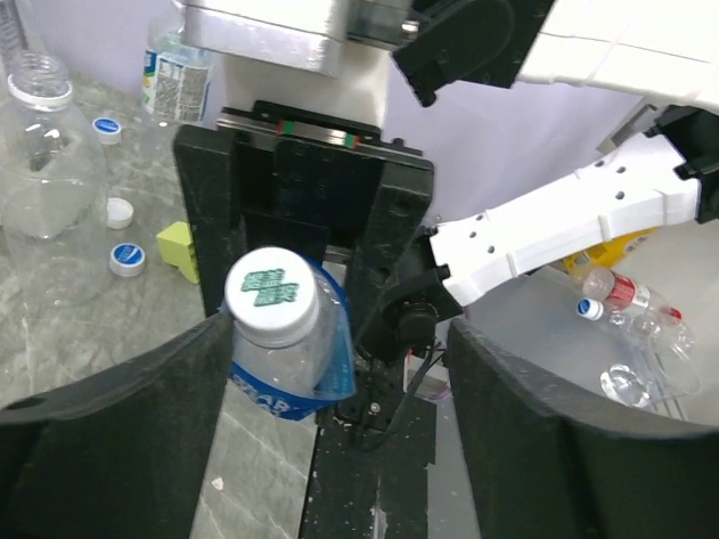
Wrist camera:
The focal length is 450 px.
Along the viewing direction, how far away is pixel (258, 329)?
Options: 5.5 inches | 2.6 inches
5.5 inches
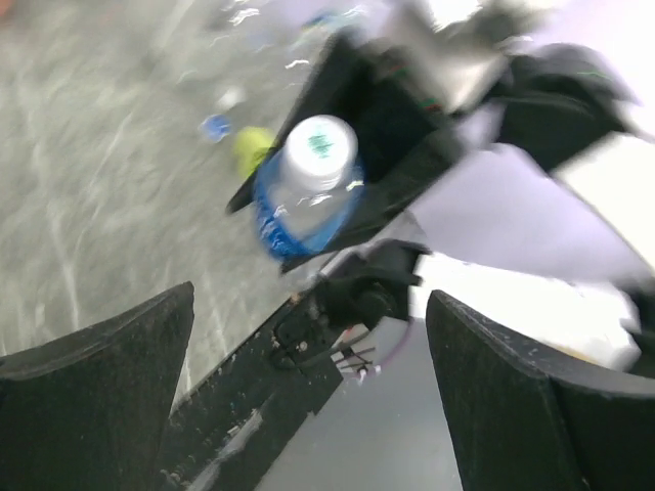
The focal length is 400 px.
Along the viewing direction, how far away is pixel (101, 264)?
Options: 14.1 inches | 5.6 inches | 3.5 inches | 8.9 inches
14.1 inches
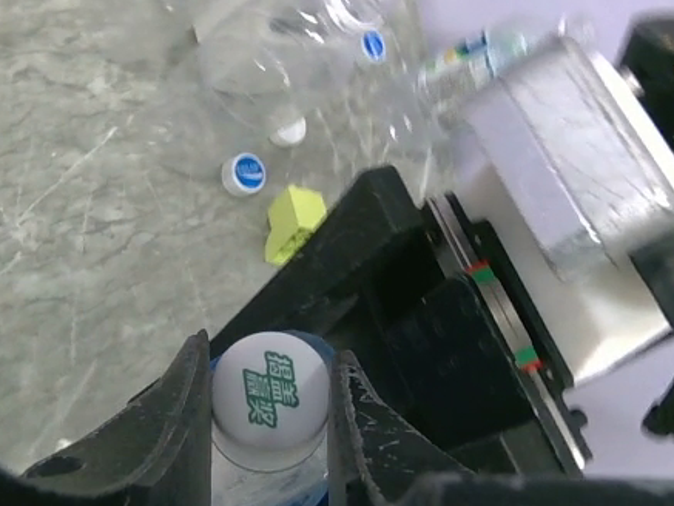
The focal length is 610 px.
Along the viewing direction, how far away is pixel (389, 346)?
Options: 4.3 inches | 7.5 inches
7.5 inches
